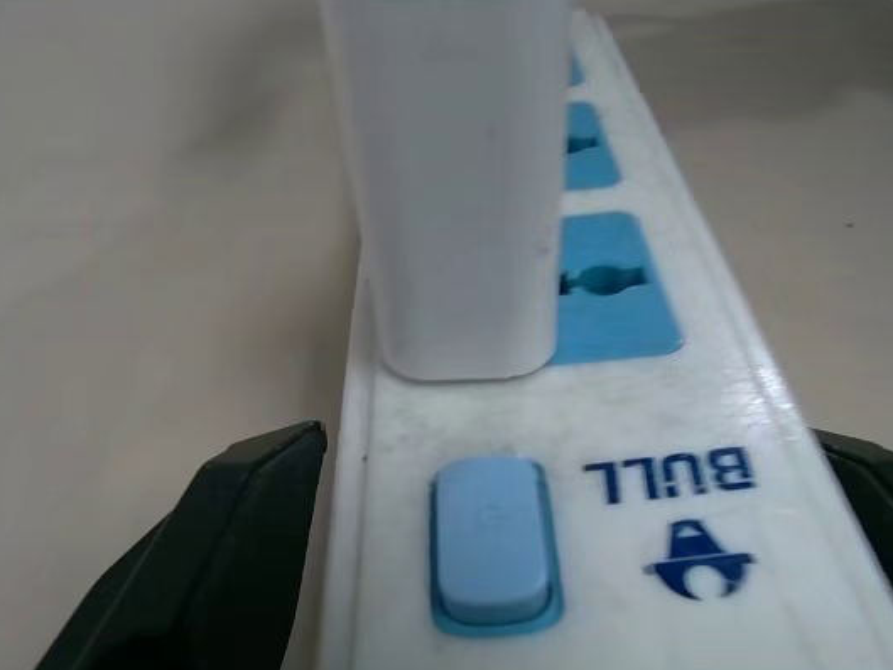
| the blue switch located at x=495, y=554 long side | 1.9 cm. |
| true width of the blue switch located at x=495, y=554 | 1.2 cm. |
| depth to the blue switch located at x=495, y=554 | 6.7 cm. |
